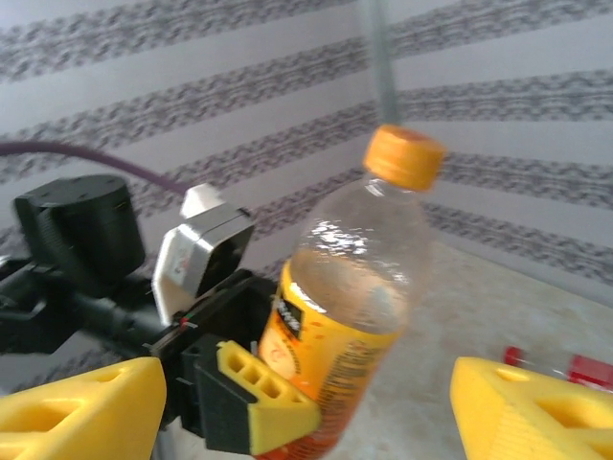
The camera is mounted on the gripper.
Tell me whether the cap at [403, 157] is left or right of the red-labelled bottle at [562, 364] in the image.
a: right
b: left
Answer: b: left
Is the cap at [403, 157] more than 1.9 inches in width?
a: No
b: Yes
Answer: a: No
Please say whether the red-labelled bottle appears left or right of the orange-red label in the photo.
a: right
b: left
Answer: a: right
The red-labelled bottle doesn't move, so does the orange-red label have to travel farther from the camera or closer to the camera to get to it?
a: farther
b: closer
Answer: a: farther
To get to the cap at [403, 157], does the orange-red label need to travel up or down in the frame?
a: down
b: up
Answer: b: up
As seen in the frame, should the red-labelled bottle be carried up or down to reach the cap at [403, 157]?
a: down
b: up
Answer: b: up
